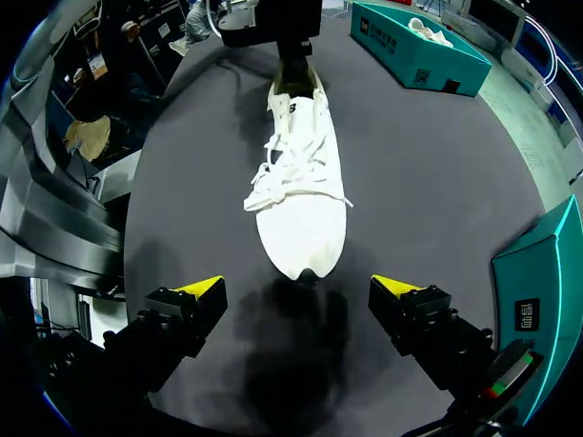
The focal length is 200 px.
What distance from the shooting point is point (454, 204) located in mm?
242

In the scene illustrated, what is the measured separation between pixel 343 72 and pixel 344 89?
3.00 inches

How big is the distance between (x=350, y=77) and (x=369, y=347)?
50.0 centimetres

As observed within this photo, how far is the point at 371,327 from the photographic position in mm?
207

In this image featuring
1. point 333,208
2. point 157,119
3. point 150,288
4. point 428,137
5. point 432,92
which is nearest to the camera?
point 333,208

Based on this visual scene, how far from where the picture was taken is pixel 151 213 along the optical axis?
11.39 inches

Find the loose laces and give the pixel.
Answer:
[291, 165]

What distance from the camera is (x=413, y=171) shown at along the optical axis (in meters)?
0.268

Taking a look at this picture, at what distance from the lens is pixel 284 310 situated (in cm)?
22.6

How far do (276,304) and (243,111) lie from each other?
337 millimetres

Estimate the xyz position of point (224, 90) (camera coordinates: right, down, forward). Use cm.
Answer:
(-15.7, -29.0, 37.8)

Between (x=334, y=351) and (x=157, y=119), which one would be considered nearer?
(x=334, y=351)

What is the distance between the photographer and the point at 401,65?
30.7 cm

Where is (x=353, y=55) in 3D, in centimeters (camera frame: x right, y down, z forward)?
(16.7, -44.0, 39.6)

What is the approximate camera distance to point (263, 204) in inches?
7.87

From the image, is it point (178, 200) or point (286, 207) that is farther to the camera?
point (178, 200)

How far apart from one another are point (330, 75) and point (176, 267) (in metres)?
0.478

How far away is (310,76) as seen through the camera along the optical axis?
21.5 centimetres
